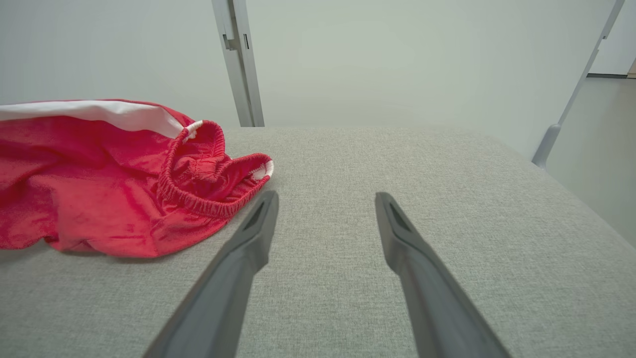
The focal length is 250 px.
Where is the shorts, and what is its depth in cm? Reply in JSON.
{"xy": [99, 189], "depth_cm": 23.3}
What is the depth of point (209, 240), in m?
0.228
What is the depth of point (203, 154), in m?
0.241
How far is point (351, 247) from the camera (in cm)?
22.0
